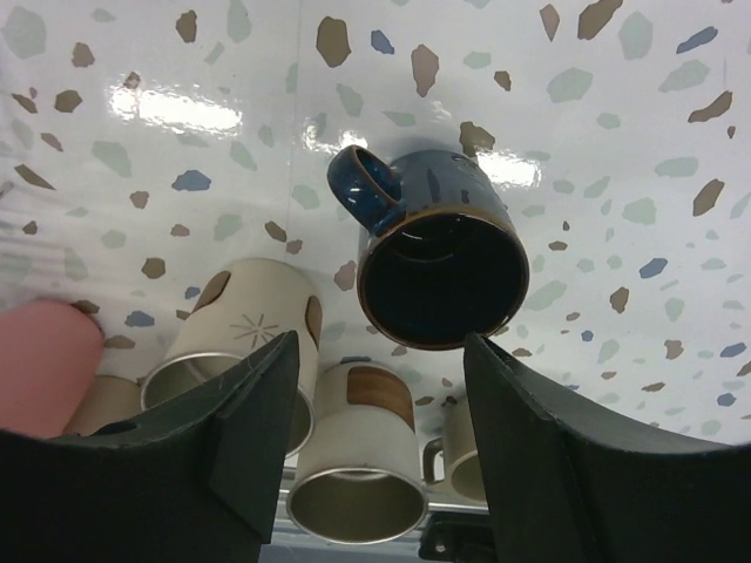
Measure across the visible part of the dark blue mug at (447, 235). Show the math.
Physical size ~ 5.4 cm
Endpoints: (360, 258), (509, 219)
Apparent size = sqrt((509 - 360)**2 + (258 - 219)**2) = 154 px
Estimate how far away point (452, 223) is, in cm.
23.5
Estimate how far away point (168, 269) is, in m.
0.258
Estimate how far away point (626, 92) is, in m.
0.207
